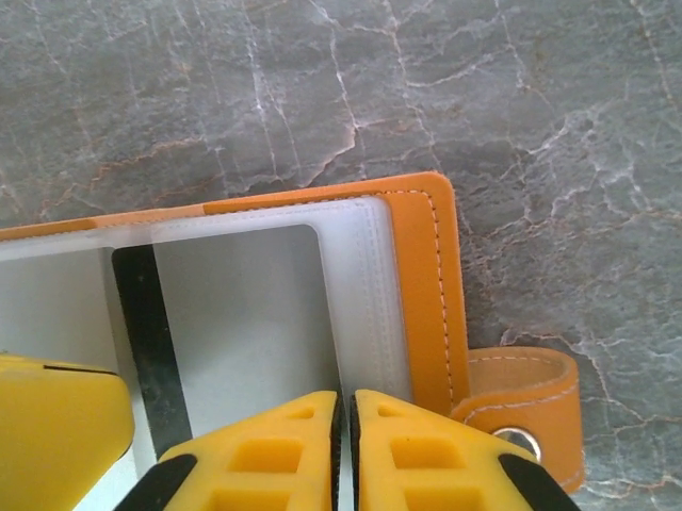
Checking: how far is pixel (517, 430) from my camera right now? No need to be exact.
0.08 m
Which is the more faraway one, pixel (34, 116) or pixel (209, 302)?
pixel (34, 116)
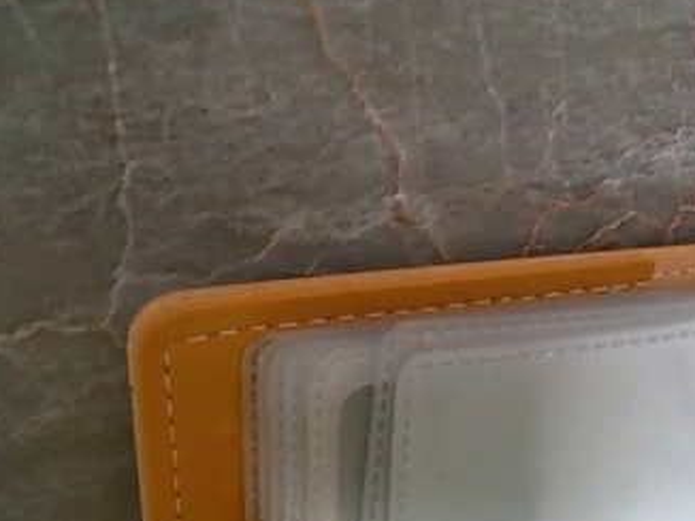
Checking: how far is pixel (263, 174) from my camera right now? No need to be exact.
0.08 m
